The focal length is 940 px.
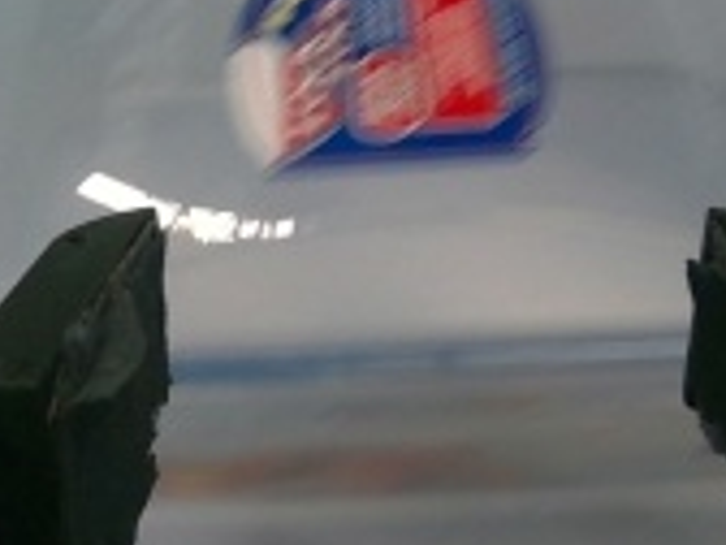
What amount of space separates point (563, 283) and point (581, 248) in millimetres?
11

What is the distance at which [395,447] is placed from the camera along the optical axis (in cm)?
20.3

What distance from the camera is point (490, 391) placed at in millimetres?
209

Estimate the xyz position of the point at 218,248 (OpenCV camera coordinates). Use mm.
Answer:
(-35, -6, 229)

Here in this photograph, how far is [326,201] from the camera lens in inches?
9.28

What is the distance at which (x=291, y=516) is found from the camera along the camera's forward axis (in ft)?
0.642

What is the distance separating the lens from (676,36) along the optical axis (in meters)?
0.254

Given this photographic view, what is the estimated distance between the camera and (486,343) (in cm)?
21.5

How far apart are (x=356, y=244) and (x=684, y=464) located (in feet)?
0.291

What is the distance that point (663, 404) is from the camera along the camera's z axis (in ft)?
0.679

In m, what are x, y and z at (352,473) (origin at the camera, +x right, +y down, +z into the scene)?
(-0.002, 0.042, 0.200)

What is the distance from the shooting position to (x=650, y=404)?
0.207m

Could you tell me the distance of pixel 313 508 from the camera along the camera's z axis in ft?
0.645

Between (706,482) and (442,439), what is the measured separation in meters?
0.055

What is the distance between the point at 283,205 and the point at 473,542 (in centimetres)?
9.3

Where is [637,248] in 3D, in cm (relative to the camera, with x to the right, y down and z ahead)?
(6.6, -0.6, 22.6)
